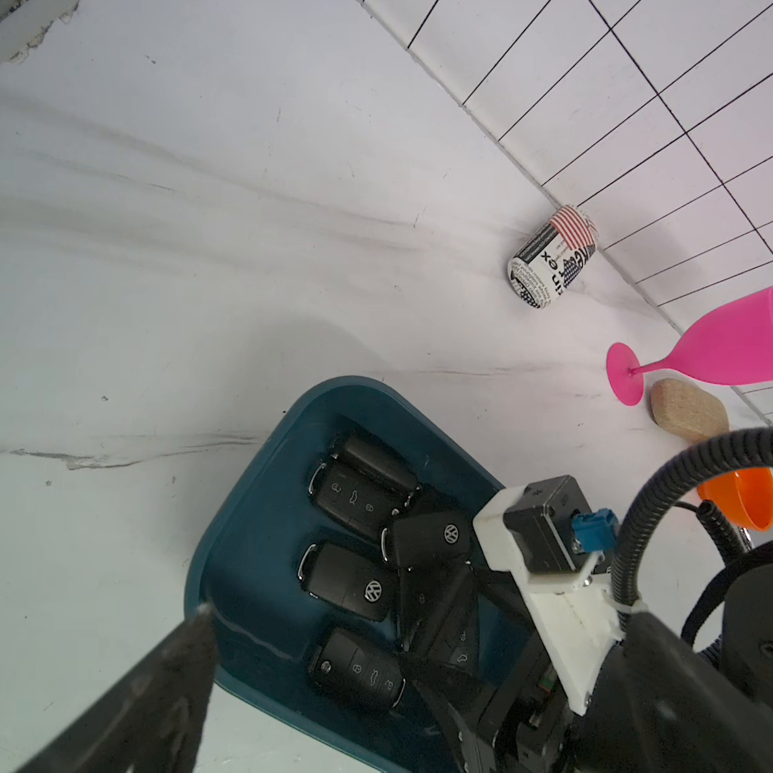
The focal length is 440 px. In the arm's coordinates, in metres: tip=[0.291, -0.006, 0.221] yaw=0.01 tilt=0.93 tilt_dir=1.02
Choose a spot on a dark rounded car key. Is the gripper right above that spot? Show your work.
Dark rounded car key: pixel (426, 538)
Where the gripper would land: (212, 561)
Gap right in the picture ≈ 0.130 m
Gap up in the picture ≈ 0.010 m
Picture right, in the arm's axes = (cos(yaw), sin(yaw)) = (cos(0.01), sin(0.01)) = (1.000, 0.010)
Picture up, in the arm's axes = (-sin(yaw), cos(yaw)) = (-0.010, 1.000)
Move = gap right × picture right + gap up × picture up = 0.130 × (1.000, 0.010) + 0.010 × (-0.010, 1.000) = (0.130, 0.011) m
Goal = tip + move = (0.291, -0.006) + (0.130, 0.011) = (0.421, 0.005) m
Length of the move = √(0.130² + 0.011²) = 0.130 m
Lined up (within 0.02 m)? 0.130 ≥ 0.02, so no
